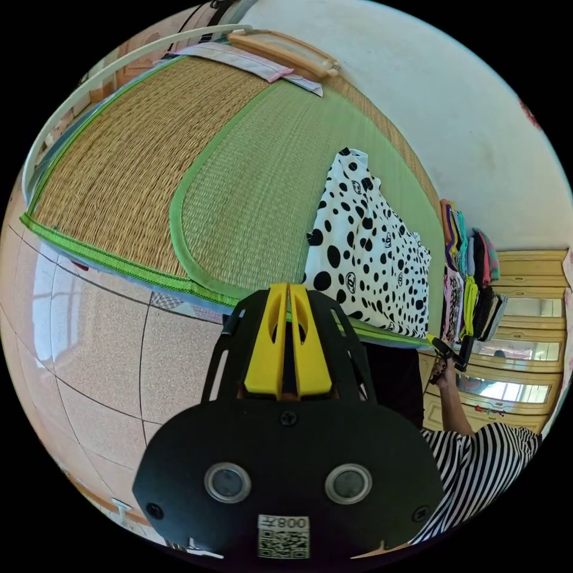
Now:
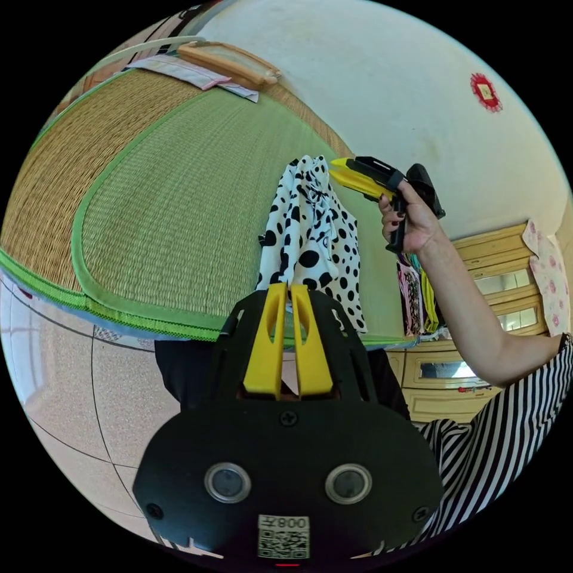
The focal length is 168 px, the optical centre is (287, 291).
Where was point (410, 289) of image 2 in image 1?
[453, 295]
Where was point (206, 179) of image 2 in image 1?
[291, 181]
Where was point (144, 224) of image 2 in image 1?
[243, 221]
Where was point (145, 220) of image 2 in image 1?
[244, 218]
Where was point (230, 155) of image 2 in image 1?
[308, 156]
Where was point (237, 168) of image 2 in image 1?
[315, 170]
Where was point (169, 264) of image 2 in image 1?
[266, 259]
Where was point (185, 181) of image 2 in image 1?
[274, 183]
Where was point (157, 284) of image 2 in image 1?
[256, 274]
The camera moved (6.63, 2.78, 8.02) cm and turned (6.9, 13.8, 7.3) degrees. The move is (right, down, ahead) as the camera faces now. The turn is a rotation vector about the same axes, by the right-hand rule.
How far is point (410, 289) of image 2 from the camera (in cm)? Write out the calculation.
In image 1: (453, 295)
Lens distortion: too large to triangulate
Estimated depth ≈ 125.1 cm
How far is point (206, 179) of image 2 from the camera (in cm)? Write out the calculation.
In image 1: (291, 181)
Lens distortion: too large to triangulate
Estimated depth ≈ 28.7 cm
